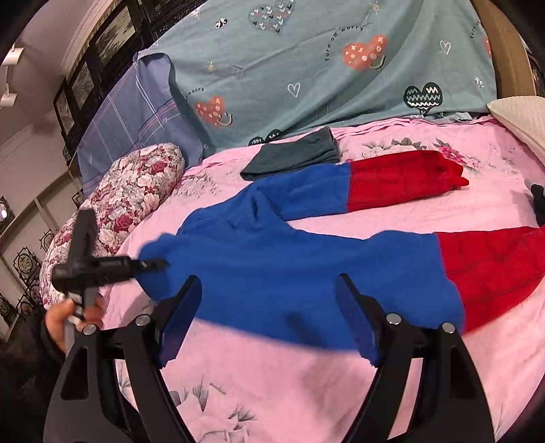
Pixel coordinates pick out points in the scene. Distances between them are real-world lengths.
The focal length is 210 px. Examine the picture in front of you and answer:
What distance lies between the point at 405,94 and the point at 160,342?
75.0 centimetres

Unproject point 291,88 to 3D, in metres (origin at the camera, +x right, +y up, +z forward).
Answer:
(0.070, 0.430, 0.576)

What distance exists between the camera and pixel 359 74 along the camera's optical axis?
0.462 m

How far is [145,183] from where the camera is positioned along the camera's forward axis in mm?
678

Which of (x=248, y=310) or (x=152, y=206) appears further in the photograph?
(x=152, y=206)

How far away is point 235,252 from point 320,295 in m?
0.141

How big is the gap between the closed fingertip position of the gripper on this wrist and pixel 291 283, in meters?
0.101

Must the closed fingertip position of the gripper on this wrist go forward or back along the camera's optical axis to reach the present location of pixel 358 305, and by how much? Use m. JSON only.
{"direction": "back", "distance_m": 0.046}

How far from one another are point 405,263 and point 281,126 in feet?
1.995

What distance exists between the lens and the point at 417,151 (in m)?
0.298

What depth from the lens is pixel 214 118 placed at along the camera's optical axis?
73.4 centimetres

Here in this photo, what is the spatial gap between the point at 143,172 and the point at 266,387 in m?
0.817

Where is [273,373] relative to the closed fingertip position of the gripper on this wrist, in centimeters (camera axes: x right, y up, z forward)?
(0.2, -9.8, 2.2)

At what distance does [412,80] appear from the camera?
0.415m

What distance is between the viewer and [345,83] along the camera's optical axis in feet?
1.621

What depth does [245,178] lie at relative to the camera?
1.744 ft

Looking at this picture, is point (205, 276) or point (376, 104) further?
point (376, 104)

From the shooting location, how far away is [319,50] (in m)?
0.464

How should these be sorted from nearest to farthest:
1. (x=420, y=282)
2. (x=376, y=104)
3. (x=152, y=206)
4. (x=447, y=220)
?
(x=420, y=282), (x=447, y=220), (x=376, y=104), (x=152, y=206)

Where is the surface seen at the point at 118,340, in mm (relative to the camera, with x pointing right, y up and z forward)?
(-62, -48, 58)

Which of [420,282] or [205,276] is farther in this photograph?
[205,276]

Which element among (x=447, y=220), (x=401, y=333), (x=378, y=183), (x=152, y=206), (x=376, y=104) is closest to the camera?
(x=401, y=333)

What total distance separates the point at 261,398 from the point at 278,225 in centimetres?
23.2

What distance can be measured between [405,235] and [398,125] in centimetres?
44.5

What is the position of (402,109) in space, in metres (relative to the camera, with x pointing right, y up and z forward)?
(0.408, 0.348, 0.483)

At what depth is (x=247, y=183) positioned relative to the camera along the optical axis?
525 millimetres

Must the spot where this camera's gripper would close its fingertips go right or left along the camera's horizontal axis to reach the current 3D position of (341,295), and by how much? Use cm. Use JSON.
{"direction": "right", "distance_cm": 3.8}
